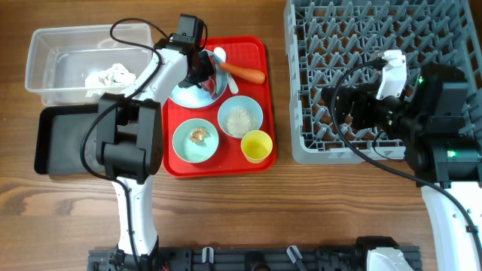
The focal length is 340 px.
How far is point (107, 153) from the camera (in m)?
0.546
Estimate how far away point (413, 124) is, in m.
0.515
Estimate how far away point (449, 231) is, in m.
0.422
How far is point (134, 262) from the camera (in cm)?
67.9
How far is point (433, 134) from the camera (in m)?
0.484
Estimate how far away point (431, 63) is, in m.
0.504
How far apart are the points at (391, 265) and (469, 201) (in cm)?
24.3
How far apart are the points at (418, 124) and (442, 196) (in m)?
0.124
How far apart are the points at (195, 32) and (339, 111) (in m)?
0.377
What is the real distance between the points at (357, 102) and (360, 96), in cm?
1.1
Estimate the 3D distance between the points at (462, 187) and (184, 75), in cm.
50.4
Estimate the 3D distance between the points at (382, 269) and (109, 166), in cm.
50.8
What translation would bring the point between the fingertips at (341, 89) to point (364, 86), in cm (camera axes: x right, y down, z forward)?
4.8, -0.7, 0.9
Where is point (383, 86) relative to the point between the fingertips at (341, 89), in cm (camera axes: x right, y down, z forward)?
7.1, -0.1, -2.6
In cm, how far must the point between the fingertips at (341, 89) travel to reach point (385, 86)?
7.8
